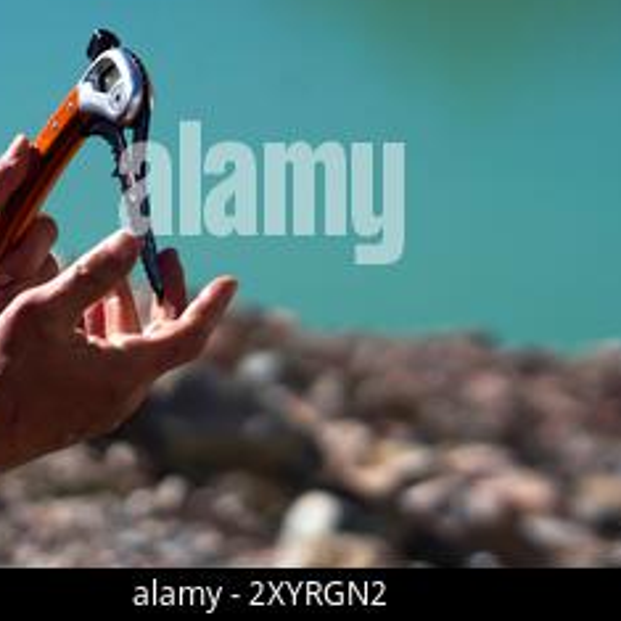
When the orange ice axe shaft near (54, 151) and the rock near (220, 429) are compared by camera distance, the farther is the rock.
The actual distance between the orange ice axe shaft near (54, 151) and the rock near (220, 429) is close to 1.88m.
